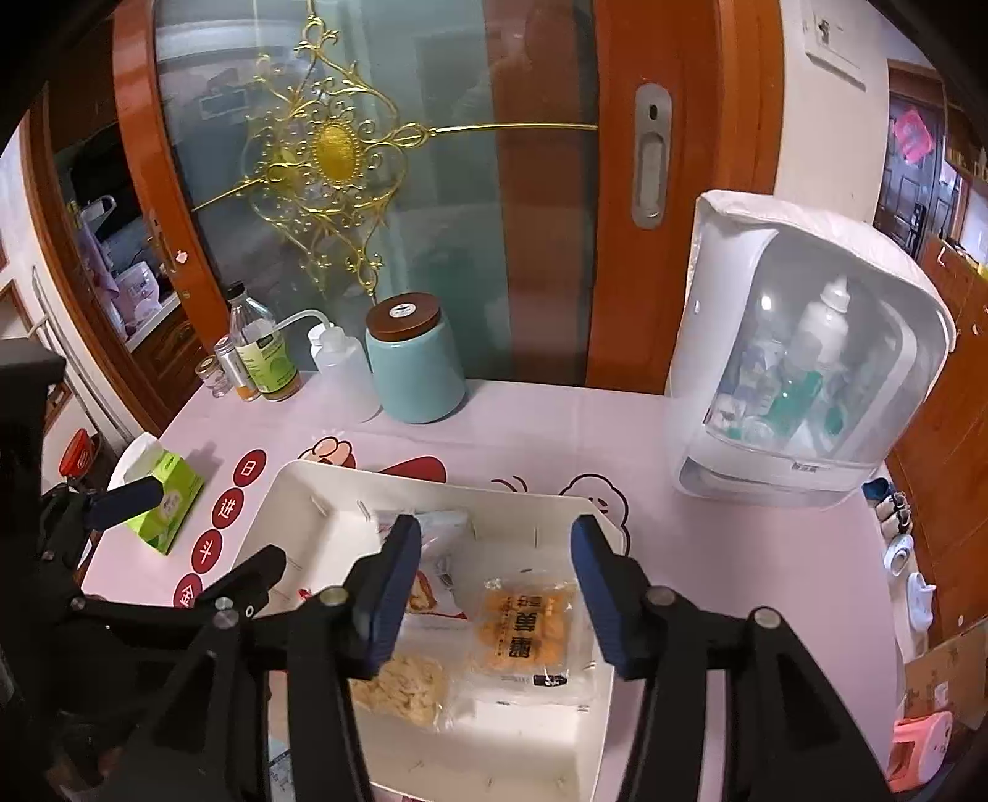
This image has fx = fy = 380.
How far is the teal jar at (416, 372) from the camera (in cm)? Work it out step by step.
True size ≈ 15.8 cm
Endpoints: (396, 296), (430, 421)
Size in the image = √((430 - 396)² + (421 - 296)²) = 130 px
Depth = focal length × true size / size in the image = 380 × 15.8 / 130 = 46.2 cm
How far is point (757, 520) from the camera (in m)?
0.334
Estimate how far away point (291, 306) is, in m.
0.535
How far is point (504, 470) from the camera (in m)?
0.415
